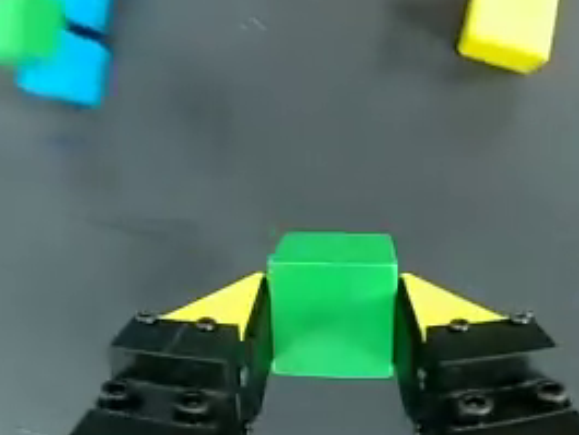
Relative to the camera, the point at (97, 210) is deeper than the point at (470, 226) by 4.6 cm.
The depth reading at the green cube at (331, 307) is 11.0 cm.
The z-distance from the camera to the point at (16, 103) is 23.2 cm.
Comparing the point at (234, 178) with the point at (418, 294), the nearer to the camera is the point at (418, 294).
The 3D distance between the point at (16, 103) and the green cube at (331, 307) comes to 22.6 cm.
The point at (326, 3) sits 17.9 cm from the camera.
